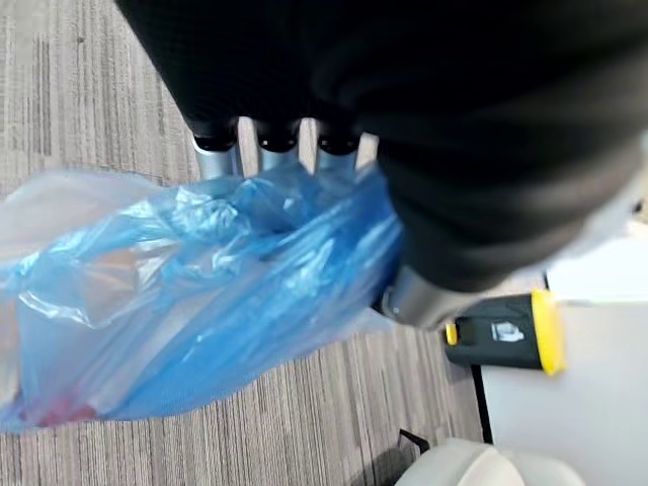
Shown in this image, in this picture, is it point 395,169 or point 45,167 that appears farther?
point 45,167

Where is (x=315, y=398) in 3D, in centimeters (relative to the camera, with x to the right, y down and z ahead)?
(-4.2, 36.5, 84.8)

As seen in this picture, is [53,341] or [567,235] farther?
[53,341]

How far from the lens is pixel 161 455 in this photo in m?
0.582

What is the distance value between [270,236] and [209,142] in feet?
0.155

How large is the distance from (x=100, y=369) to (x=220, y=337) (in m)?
0.048

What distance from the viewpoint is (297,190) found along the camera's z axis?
0.118m

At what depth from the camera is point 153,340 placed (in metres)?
0.109

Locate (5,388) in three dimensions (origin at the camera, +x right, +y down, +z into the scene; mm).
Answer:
(-122, 48, 118)

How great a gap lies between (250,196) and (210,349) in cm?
5.5

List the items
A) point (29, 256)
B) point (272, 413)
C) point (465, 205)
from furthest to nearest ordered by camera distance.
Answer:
point (272, 413), point (29, 256), point (465, 205)

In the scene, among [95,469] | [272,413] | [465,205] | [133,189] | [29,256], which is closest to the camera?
[465,205]

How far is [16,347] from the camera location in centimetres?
11.4

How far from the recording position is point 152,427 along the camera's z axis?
1.897 ft

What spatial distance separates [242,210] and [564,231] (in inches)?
3.64

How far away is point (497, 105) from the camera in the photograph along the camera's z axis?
0.164 ft

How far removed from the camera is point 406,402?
3.730ft

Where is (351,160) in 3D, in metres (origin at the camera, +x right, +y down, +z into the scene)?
(0.008, -0.040, 0.124)

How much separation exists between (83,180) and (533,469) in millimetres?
1158

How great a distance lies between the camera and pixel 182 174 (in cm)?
67.4

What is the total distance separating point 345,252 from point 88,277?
8.6 centimetres

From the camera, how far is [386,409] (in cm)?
105.0

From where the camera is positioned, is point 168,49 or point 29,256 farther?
point 29,256
